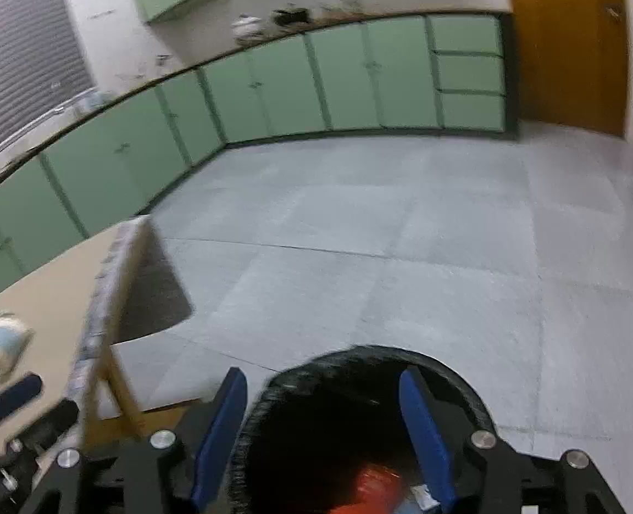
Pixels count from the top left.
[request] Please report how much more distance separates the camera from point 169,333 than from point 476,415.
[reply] 708 mm
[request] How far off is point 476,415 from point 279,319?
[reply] 709 mm
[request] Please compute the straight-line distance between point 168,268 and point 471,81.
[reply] 1755 mm
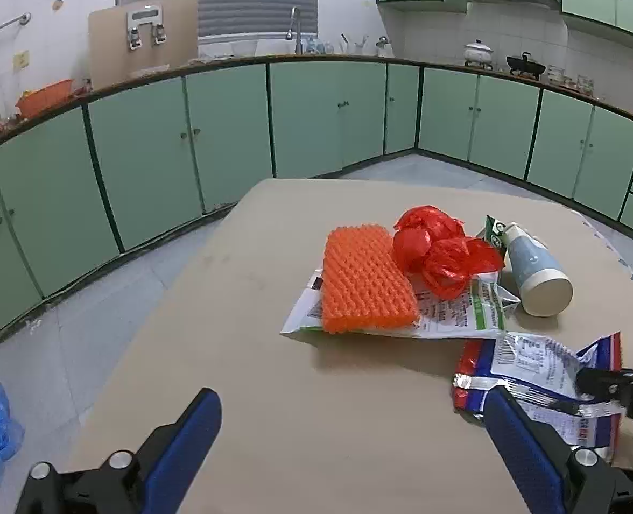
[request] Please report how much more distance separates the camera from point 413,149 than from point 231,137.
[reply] 1039 mm
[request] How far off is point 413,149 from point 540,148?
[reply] 1040 mm
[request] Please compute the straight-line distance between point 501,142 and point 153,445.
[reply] 2440 mm
